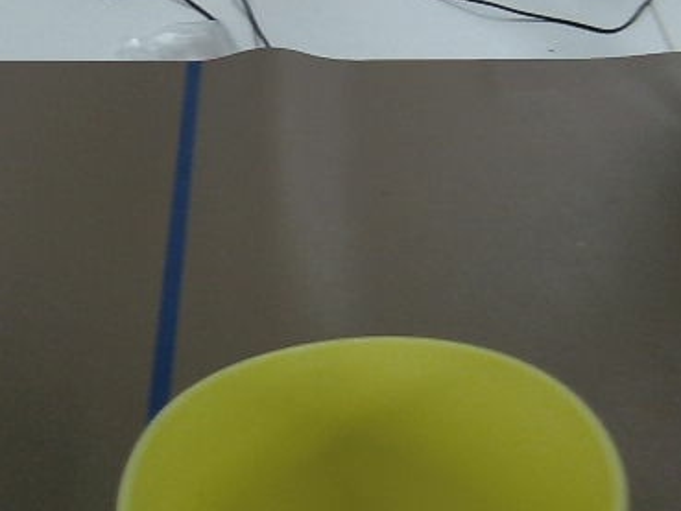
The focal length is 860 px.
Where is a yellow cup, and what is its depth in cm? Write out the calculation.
Pixel: (246, 502)
Edge pixels: (130, 461), (619, 461)
Span in the image = 619 − 130 = 489 px
Real span ≈ 9.2 cm
Depth = focal length × real span / span in the image = 860 × 9.2 / 489 = 16.2 cm
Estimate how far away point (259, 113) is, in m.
0.52
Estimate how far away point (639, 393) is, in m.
0.42
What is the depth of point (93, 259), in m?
0.44
